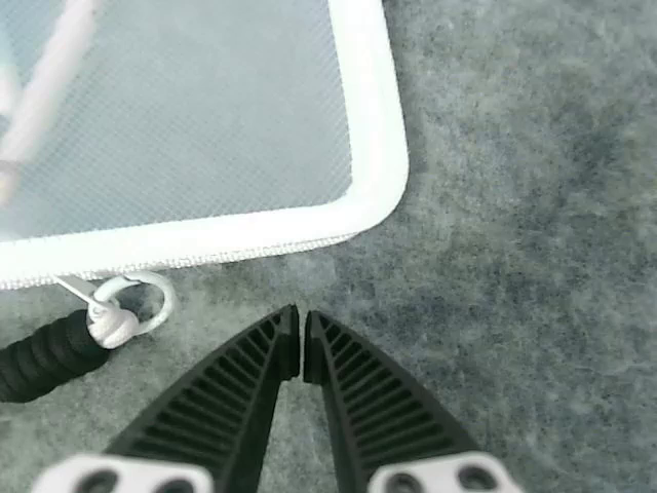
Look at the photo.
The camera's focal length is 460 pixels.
Distance of the surface at column 638, row 344 from the lens, in mm? Don't use digits.
=> one hundred seventy-one millimetres
Estimate how far from the lens the surface at column 522, row 156 is. I need it in mm. Don't use digits.
=> one hundred seventy-nine millimetres
If I'm looking through this camera, how far away is the surface at column 153, row 171, in mm? Don't use digits.
=> one hundred fifty-eight millimetres
Tell me the distance between the surface at column 568, row 39 and the surface at column 394, row 253. I need it in mm. Don't use digits.
=> one hundred ten millimetres
Checking: how far is the surface at column 568, row 39 from my camera right now, in mm? Don't use digits.
=> one hundred eighty-five millimetres
